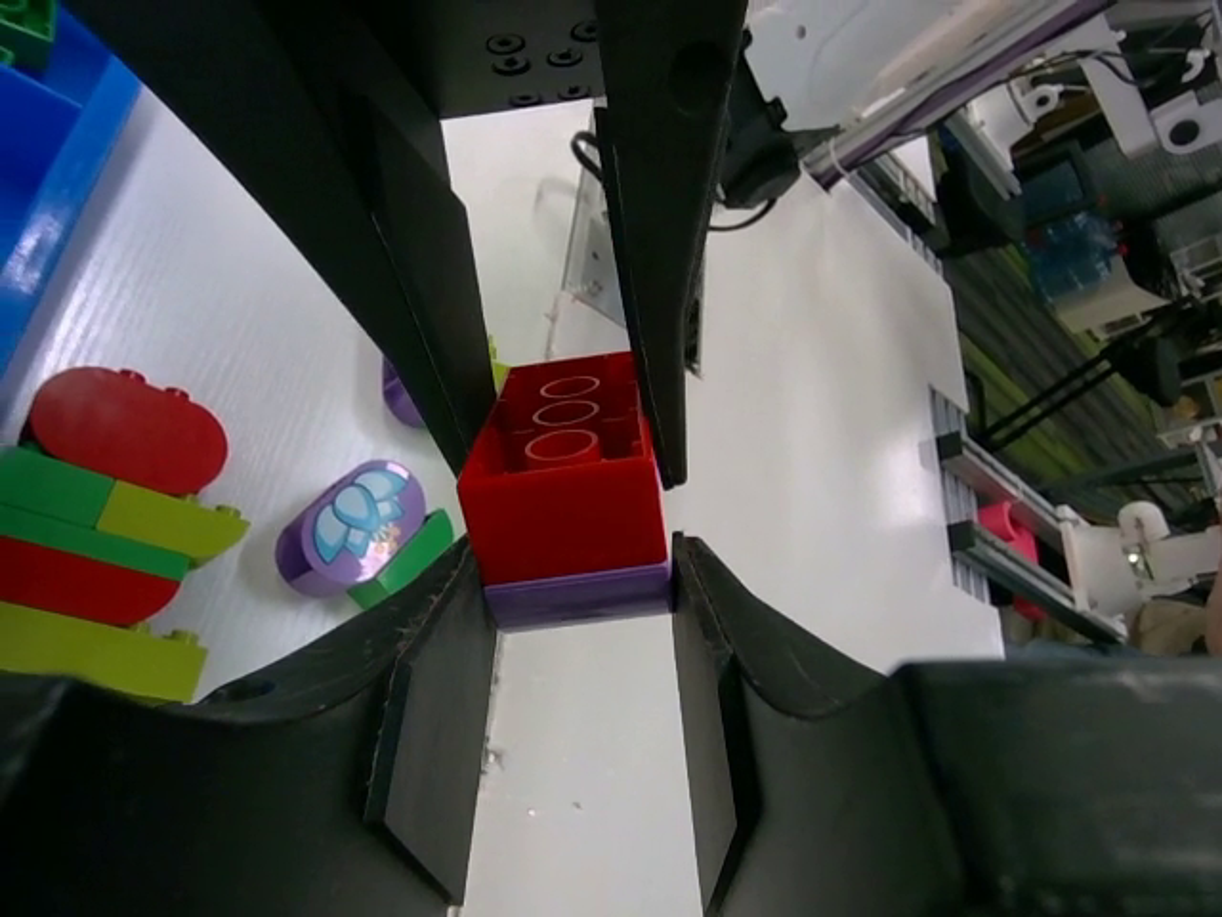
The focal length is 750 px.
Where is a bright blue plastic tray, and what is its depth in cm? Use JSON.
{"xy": [62, 115], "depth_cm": 25.9}
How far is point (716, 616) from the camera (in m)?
0.099
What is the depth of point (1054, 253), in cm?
420.5
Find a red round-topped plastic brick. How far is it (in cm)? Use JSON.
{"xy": [104, 421], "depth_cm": 26.2}
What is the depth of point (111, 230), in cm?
31.2
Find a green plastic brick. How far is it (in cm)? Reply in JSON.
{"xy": [434, 535], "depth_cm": 33.9}
